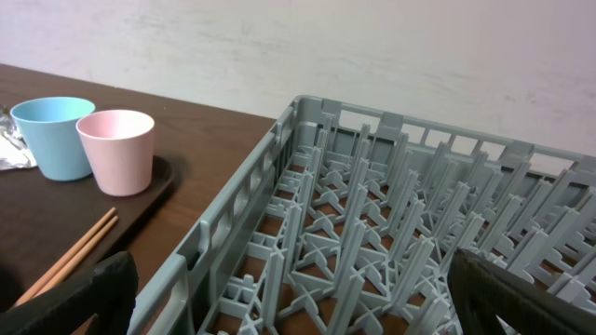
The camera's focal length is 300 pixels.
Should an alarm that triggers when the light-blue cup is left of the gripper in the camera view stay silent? no
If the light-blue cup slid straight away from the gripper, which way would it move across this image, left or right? left
